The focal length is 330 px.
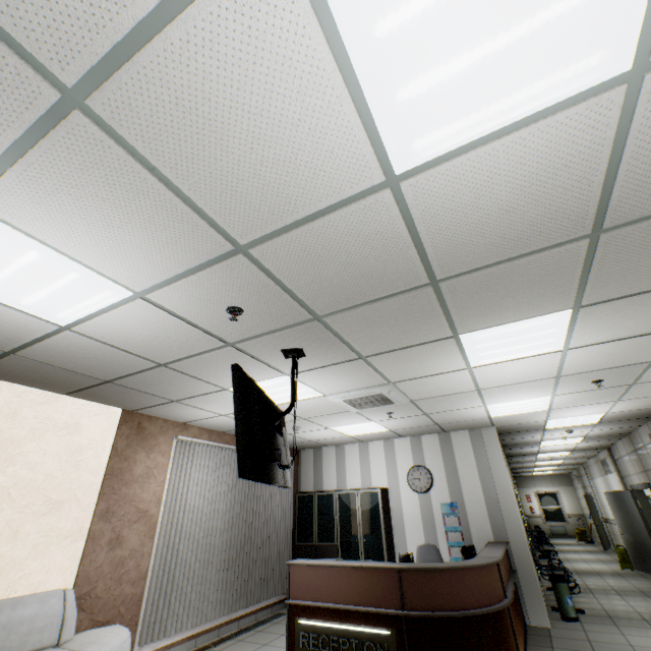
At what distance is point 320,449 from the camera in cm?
879

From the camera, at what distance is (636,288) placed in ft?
8.50

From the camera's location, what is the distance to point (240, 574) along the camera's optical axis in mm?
6117

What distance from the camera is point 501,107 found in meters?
1.38

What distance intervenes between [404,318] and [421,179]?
1.43 m

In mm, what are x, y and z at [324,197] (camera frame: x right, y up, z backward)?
(-3, 686, -1750)

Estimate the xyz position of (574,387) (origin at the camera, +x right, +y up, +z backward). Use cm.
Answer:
(366, -90, -479)

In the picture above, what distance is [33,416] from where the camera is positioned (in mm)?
4105

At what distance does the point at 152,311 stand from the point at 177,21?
2.05 metres

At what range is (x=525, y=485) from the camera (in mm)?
20578

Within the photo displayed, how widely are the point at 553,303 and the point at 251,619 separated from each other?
7.55 meters

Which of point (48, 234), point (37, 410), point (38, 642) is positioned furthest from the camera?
point (37, 410)

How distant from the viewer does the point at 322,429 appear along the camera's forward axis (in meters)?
6.86

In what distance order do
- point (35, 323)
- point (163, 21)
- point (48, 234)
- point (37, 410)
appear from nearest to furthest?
point (163, 21) → point (48, 234) → point (35, 323) → point (37, 410)

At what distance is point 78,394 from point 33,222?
3.45 m

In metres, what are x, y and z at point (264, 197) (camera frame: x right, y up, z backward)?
(-0.32, 0.68, -1.74)

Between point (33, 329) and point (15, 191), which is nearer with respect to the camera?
point (15, 191)

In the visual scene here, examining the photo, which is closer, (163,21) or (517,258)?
(163,21)

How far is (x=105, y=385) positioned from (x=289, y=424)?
10.7ft

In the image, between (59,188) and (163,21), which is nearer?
(163,21)

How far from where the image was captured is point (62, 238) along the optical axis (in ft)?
6.40

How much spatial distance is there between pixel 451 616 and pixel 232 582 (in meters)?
4.07

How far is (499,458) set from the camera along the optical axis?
6.77 m
